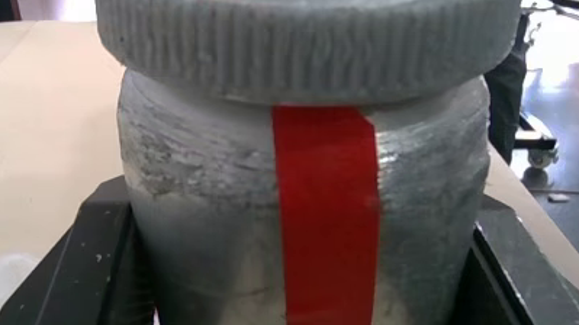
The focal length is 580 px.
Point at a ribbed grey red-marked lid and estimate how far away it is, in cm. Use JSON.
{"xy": [391, 9], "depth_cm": 5.2}
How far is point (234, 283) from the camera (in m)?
0.063
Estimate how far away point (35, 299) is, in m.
0.064
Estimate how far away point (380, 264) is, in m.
0.060
